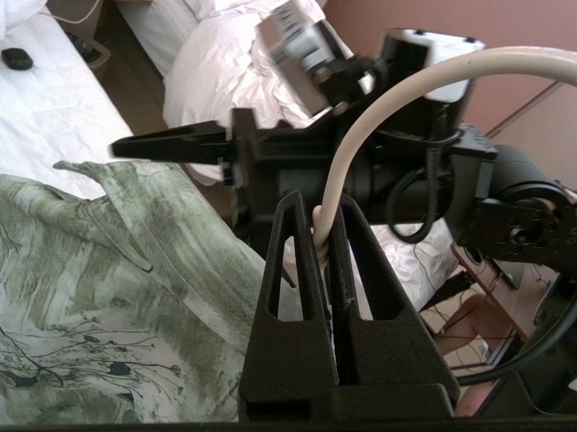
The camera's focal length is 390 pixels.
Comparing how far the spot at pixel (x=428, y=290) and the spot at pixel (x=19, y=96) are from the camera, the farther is the spot at pixel (x=428, y=290).
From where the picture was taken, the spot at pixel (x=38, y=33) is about 1055 millimeters away.
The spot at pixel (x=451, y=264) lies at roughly 1515 millimeters from the camera.
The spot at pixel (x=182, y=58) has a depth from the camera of 1419 millimeters.
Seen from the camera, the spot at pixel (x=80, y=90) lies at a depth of 1021 millimeters.
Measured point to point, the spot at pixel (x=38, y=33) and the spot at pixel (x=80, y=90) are 220 millimeters apart.
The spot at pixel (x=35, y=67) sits 983 millimeters from the camera.
